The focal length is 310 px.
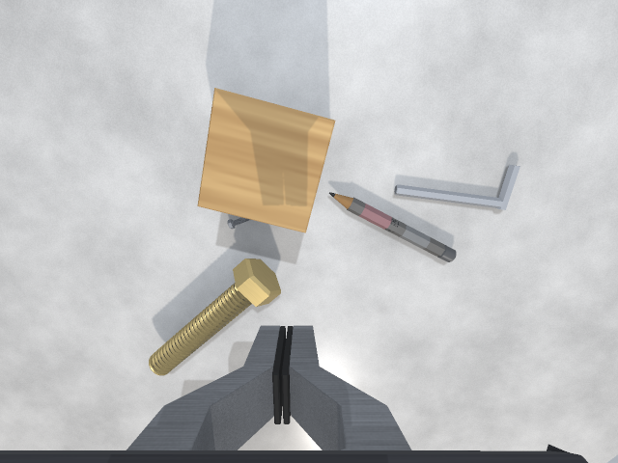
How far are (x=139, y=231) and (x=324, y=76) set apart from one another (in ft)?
0.55

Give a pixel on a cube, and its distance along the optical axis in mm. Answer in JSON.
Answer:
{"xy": [263, 160], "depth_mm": 150}

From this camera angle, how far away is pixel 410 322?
24.2 centimetres

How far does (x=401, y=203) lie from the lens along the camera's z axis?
0.699 feet

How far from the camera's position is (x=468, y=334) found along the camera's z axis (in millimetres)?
244

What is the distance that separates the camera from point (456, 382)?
0.26m

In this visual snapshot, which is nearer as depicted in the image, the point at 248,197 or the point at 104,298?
the point at 248,197

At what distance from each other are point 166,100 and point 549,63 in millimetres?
237

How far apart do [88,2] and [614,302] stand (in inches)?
16.16

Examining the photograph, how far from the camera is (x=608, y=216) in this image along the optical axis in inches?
8.37

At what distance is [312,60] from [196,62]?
7.1cm

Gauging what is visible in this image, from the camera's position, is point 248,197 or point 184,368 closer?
point 248,197

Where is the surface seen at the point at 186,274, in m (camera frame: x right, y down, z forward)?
(-0.093, 0.033, 0.233)

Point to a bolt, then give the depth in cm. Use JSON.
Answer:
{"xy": [237, 222], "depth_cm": 21.5}

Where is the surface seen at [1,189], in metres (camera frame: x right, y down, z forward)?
(-0.216, -0.030, 0.216)

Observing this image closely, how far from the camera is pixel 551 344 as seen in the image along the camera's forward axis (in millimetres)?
245

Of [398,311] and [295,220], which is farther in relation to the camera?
[398,311]

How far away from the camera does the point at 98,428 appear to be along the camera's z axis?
0.28m

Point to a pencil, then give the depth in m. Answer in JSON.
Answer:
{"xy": [396, 227], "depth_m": 0.209}

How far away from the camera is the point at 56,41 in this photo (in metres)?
0.19

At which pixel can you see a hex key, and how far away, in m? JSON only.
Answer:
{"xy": [464, 197], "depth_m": 0.204}
